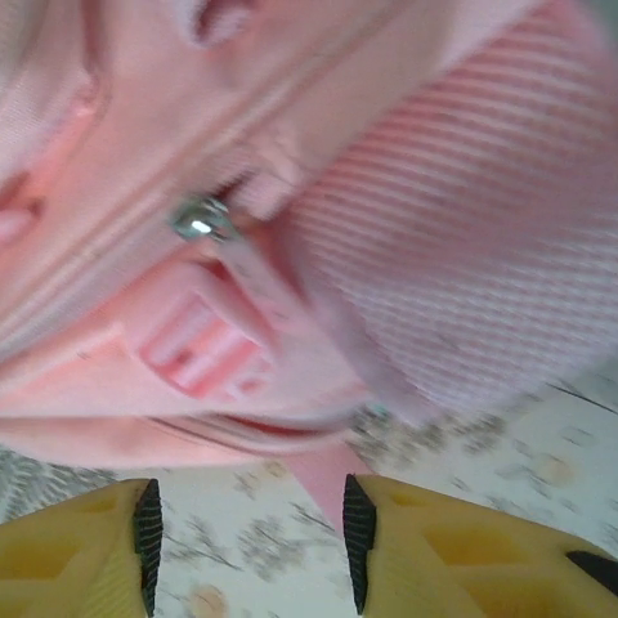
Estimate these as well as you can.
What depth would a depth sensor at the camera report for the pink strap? ~19.4 cm
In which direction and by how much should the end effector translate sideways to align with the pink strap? right: 3.0 cm
